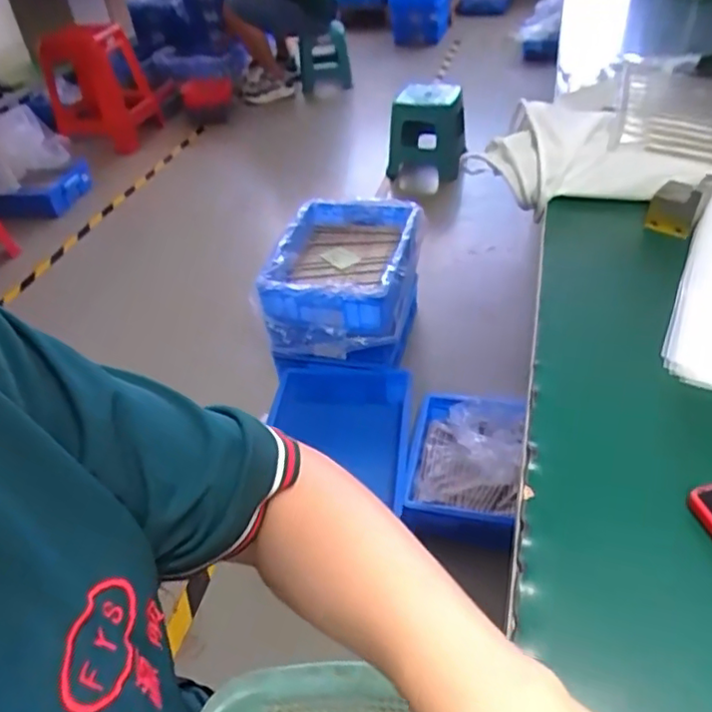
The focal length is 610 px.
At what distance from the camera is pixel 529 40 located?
207.8 cm

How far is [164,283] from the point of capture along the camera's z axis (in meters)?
2.176

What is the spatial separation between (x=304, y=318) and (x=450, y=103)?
0.893 meters

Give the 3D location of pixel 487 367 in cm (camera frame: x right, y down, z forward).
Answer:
(36.8, 3.2, 169.8)

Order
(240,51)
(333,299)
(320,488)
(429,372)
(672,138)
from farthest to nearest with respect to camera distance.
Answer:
1. (240,51)
2. (429,372)
3. (333,299)
4. (672,138)
5. (320,488)

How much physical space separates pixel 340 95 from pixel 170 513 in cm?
219.2

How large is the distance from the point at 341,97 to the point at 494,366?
1192 mm

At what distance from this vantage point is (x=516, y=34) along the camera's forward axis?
213.8cm

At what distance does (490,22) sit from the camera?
218.5cm

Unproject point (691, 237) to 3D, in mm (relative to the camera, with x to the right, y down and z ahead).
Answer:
(316, -111, 571)

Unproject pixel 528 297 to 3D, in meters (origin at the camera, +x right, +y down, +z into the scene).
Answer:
(0.460, -0.156, 1.621)

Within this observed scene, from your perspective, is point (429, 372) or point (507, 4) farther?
point (507, 4)

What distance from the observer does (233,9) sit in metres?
2.016

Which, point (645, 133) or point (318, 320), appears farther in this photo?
point (318, 320)

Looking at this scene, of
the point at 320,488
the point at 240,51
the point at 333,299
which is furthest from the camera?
the point at 240,51

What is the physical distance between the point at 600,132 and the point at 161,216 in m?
1.779

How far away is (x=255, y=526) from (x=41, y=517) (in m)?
0.124

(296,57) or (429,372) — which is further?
(296,57)

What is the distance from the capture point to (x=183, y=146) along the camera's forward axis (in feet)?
6.927

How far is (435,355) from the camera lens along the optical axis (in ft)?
5.997

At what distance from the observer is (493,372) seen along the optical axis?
1.683 metres

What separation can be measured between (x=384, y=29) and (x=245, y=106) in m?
0.593

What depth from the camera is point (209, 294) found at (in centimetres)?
219.8
